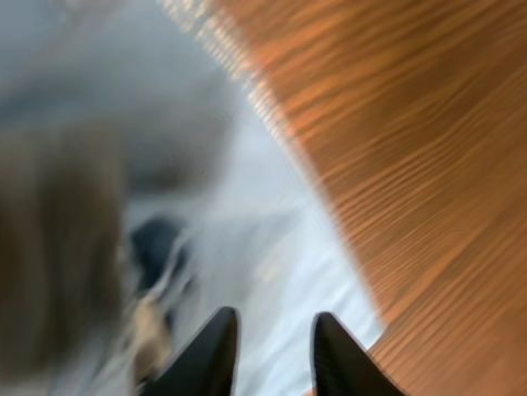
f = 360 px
Prompt: For a straight-on approach to the grey garment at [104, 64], what lateral and vertical repositioning does the gripper need first? (in cm) Positive means right and up.
Response: -6.6, +5.9

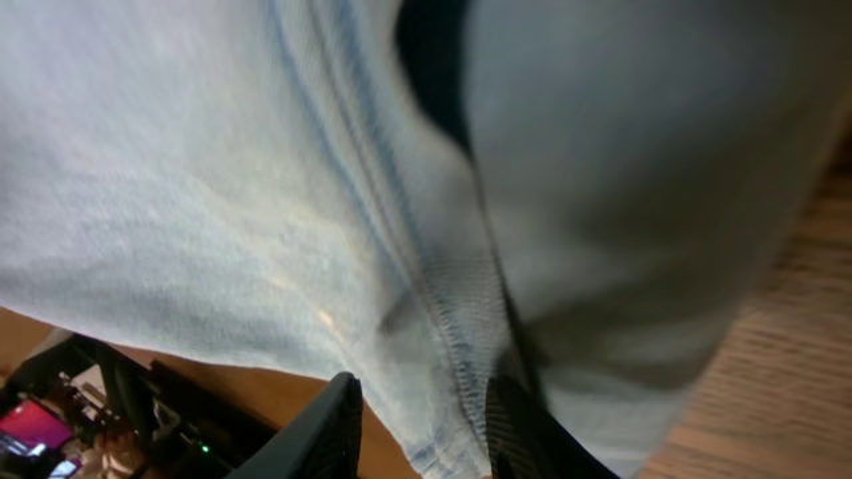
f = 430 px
Prompt: For a straight-on approach to the grey garment at [246, 224], what lateral and vertical repositioning does the gripper need first? (in cm) Count right and up as positive.
Response: -4.1, +3.3

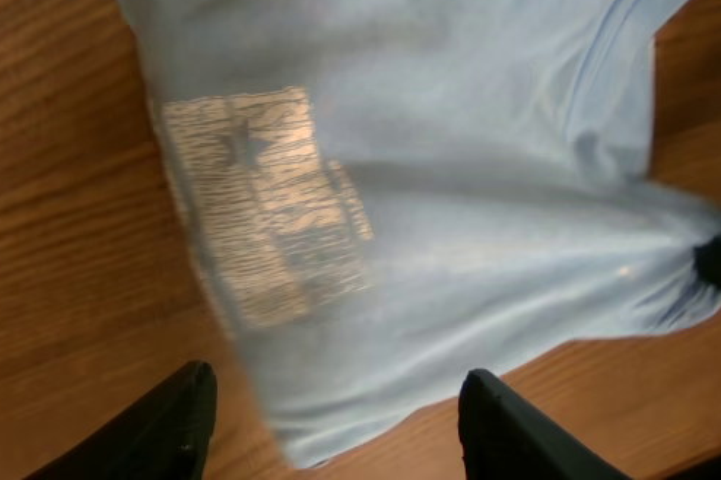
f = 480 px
Prompt: For a straight-on approach to the grey garment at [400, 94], what lateral and vertical repositioning does the gripper need first? (in cm) Positive means right and up.
Response: +2.5, +3.1

